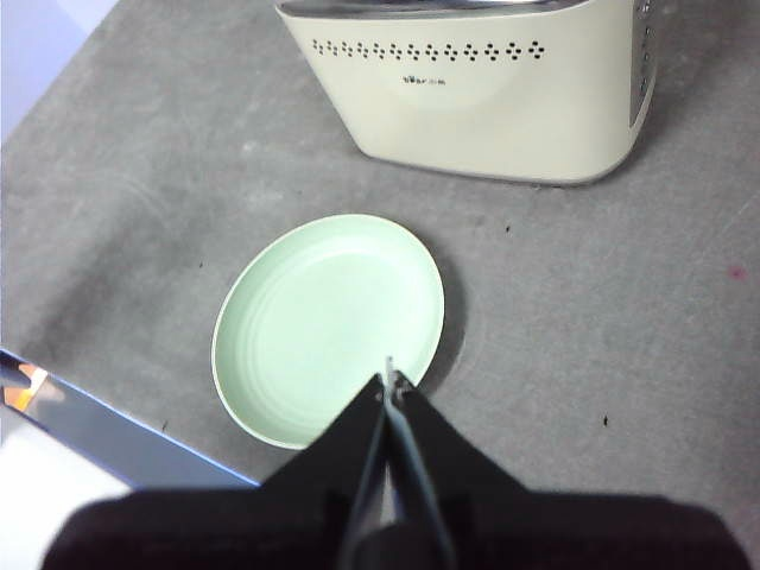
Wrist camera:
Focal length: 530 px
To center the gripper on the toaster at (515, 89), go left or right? For the toaster at (515, 89), it's right.
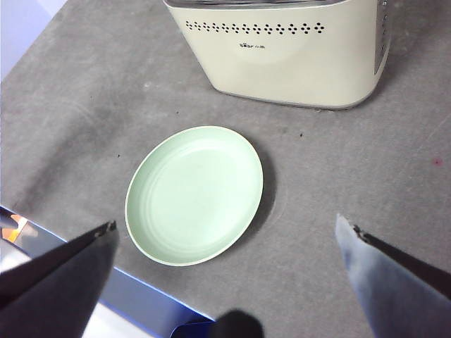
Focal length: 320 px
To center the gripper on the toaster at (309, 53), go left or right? For the toaster at (309, 53), it's right.
